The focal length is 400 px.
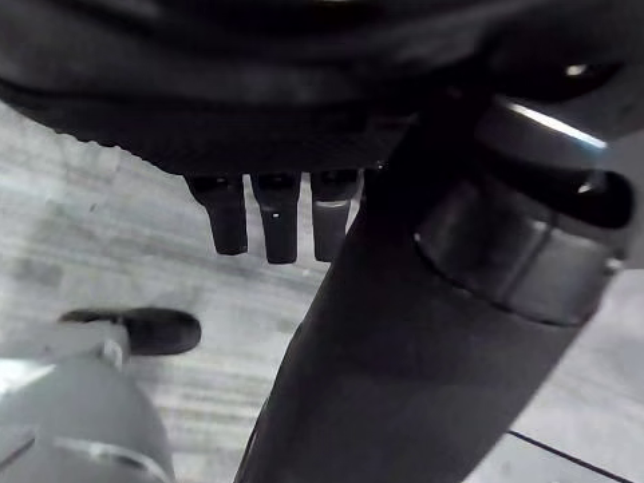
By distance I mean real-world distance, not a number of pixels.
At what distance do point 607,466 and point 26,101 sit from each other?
58.2 cm

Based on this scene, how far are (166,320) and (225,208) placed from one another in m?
0.511

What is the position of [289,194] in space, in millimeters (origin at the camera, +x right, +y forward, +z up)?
(-11, 139, 16)

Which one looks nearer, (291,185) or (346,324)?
(346,324)

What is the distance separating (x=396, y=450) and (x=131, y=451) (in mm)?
170

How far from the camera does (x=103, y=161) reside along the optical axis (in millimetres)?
598

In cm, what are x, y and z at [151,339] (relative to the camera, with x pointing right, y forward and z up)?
(-24.0, 57.6, -13.9)

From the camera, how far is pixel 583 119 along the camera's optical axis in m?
0.047

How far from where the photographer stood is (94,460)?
174 millimetres

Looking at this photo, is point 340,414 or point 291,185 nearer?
point 340,414

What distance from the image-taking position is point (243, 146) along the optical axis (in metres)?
0.076

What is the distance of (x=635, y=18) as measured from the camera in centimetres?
4.7

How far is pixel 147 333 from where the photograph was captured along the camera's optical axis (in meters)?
0.573

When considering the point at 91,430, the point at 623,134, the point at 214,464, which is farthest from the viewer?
the point at 214,464

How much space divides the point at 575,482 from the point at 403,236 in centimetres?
56.8

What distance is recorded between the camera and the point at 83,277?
23.16 inches

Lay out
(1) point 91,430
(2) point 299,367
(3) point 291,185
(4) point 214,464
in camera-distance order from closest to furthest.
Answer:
(2) point 299,367
(3) point 291,185
(1) point 91,430
(4) point 214,464

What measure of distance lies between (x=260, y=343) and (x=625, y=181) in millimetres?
684

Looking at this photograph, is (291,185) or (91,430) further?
(91,430)

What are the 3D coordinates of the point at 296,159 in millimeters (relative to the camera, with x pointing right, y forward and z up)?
(-5, 80, 16)

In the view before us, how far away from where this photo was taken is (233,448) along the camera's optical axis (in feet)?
2.231

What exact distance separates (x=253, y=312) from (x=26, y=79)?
0.649m

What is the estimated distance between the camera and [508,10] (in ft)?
0.144
